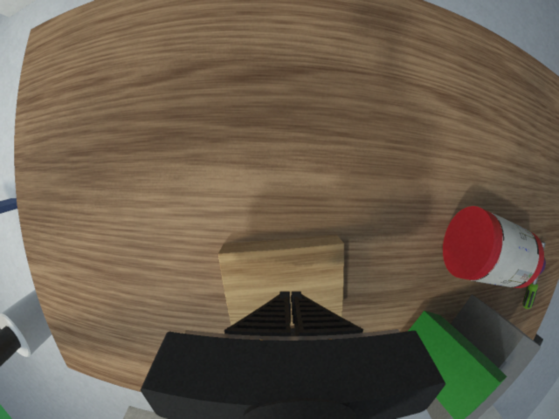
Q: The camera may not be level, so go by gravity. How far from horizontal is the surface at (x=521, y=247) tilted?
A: 25°
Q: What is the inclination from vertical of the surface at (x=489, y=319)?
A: 0°
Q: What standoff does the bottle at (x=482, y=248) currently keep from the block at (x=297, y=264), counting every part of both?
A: 11 cm
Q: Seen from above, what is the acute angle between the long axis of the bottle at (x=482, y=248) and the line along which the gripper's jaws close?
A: 14°
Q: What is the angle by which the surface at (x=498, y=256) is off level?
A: 0°
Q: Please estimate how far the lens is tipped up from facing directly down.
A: 12°
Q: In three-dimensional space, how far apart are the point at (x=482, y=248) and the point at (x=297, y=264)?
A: 16 cm
